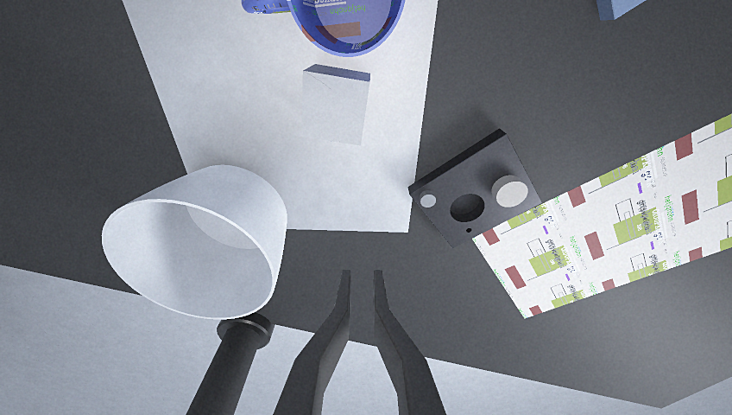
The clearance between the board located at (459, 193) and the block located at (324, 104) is 87 millimeters.
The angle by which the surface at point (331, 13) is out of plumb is 90°.
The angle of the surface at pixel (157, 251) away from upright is 8°.
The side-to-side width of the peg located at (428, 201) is 17 millimeters.
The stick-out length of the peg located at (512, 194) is 14 millimeters.
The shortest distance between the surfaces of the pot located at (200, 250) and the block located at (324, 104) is 84 millimeters.
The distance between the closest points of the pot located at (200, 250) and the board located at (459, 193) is 147 millimeters.
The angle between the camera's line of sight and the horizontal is 57°.
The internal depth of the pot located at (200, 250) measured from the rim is 98 millimeters.
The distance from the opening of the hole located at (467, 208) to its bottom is 17 millimeters.
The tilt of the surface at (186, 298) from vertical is 6°.
